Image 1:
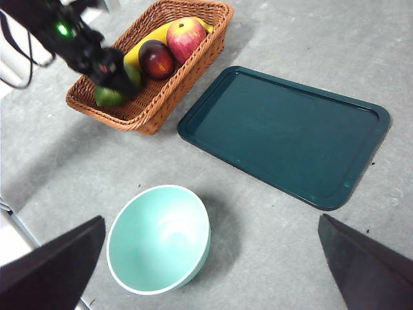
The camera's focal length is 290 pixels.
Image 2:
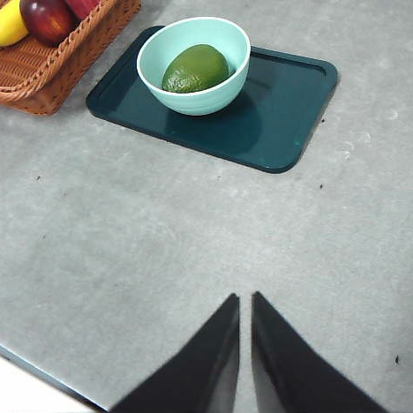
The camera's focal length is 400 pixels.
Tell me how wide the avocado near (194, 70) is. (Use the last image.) roughly 7.0 centimetres
